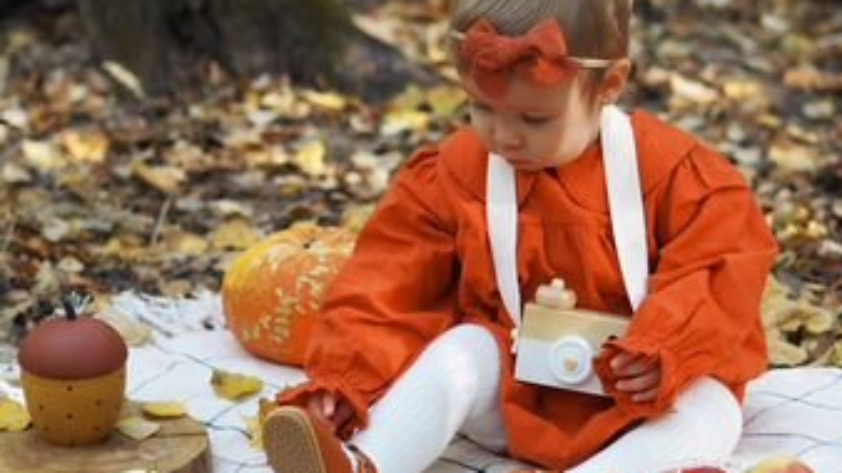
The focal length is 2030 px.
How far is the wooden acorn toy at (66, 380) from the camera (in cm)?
383.6
